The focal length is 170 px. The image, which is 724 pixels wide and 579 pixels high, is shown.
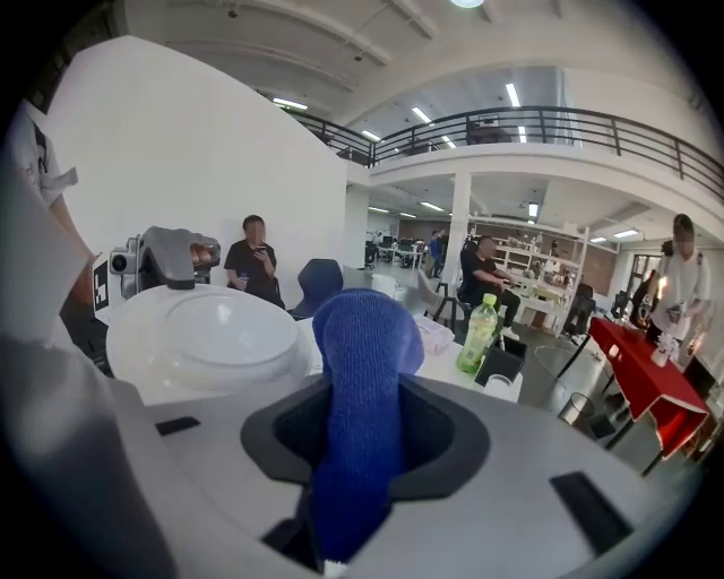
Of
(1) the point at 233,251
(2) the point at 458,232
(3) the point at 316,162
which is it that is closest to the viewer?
(1) the point at 233,251

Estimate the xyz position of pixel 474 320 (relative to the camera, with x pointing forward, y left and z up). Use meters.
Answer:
(0.385, -0.275, -0.075)

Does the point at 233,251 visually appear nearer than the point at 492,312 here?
No

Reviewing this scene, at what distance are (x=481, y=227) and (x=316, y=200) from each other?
520.0cm

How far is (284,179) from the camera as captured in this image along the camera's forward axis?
157.7cm

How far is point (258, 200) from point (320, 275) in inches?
41.08

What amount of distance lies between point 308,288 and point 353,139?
14.990 feet

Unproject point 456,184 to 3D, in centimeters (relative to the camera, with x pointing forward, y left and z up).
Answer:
(251.4, -160.2, 186.8)

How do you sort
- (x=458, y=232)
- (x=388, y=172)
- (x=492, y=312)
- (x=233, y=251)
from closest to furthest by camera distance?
(x=492, y=312) → (x=233, y=251) → (x=458, y=232) → (x=388, y=172)

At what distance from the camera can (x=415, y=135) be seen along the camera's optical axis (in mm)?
2955

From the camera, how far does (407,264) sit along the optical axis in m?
5.78

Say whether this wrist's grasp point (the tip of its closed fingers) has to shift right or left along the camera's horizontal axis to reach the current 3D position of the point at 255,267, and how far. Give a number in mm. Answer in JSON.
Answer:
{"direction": "left", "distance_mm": 1030}

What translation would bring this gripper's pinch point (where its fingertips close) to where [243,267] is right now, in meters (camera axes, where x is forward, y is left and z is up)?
(1.273, 1.117, 0.271)

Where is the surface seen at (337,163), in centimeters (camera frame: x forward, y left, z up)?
(193.2, 36.5, 168.4)

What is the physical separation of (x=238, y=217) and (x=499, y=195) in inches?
196.63

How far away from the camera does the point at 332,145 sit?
11.627ft

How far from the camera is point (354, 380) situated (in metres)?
0.09

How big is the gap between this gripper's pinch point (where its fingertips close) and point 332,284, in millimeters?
1505

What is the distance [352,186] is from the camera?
4.29 meters

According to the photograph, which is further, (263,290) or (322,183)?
(322,183)

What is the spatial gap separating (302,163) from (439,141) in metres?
3.47

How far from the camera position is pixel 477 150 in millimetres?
2001

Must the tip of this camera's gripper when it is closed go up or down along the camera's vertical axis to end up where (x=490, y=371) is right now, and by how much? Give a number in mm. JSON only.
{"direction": "down", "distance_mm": 145}

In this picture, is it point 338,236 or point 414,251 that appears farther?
point 414,251

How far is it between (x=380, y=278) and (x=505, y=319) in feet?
7.04

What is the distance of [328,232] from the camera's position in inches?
84.69

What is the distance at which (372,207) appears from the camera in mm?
5477
